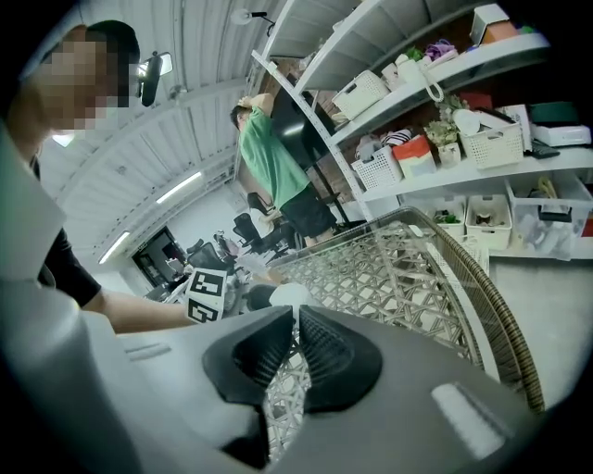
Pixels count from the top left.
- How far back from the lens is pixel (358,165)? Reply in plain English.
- Pixel (358,165) has a depth from the camera of 0.77 m.
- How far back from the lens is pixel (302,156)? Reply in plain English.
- Pixel (302,156) has a depth from the camera of 1.30 m.
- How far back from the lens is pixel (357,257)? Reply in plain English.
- Pixel (357,257) has a depth from the camera of 0.34 m.
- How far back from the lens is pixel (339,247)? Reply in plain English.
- Pixel (339,247) has a depth from the camera of 0.43 m.
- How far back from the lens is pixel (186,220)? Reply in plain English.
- Pixel (186,220) has a depth from the camera of 3.77 m.
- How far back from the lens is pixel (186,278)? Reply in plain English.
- Pixel (186,278) has a depth from the camera of 2.09 m.
